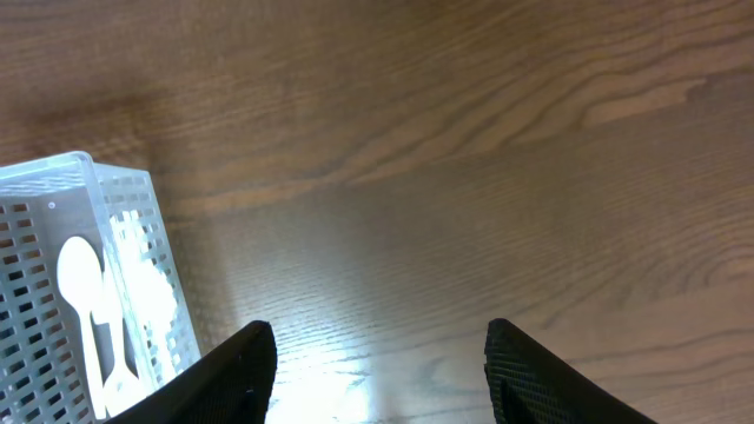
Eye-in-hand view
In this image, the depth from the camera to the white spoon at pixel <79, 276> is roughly three hundred thirty-eight millimetres.
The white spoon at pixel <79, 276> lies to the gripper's left.
